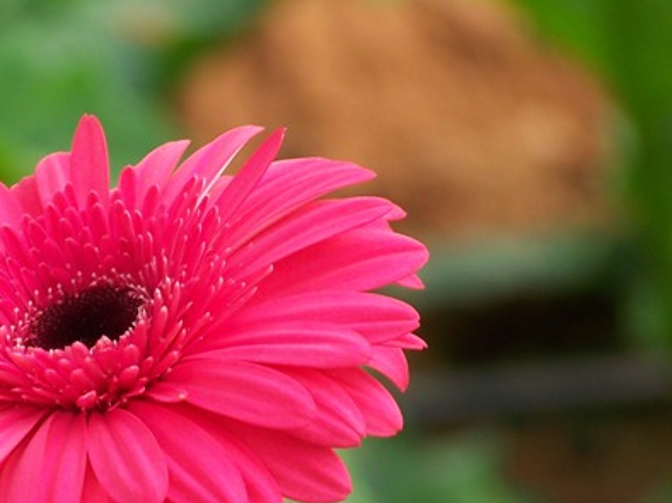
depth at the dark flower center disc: 44.6cm
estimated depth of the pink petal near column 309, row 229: 43.4cm
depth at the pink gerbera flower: 42.5cm
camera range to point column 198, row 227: 44.1cm
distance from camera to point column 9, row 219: 46.4cm
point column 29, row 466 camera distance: 41.6cm
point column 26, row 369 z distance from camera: 42.8cm
